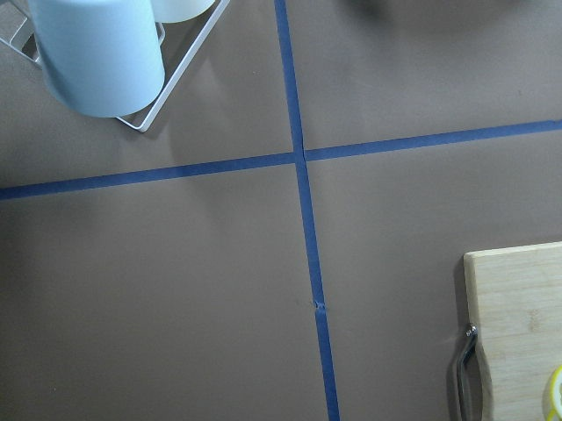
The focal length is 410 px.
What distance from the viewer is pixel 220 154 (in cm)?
35.9

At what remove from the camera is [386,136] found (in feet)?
1.194

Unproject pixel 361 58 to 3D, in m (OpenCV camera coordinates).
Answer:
(0.071, -0.138, 0.363)

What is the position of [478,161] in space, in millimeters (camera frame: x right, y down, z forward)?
(177, -46, 367)

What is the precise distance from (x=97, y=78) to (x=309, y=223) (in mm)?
201

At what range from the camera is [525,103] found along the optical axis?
368 mm

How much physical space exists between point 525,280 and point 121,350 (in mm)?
356

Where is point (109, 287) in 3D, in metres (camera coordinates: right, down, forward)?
(-0.150, 0.065, 0.355)

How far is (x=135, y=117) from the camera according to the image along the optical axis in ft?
1.161

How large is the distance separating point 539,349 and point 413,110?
0.775ft

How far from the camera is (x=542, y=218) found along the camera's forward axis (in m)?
0.368

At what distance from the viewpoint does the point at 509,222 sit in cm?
36.7

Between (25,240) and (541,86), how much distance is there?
0.478 meters

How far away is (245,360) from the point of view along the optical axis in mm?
359

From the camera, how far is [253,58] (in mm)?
360

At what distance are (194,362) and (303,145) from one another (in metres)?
0.214

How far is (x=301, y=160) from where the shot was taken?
0.361m

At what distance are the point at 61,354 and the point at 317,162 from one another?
0.916 ft
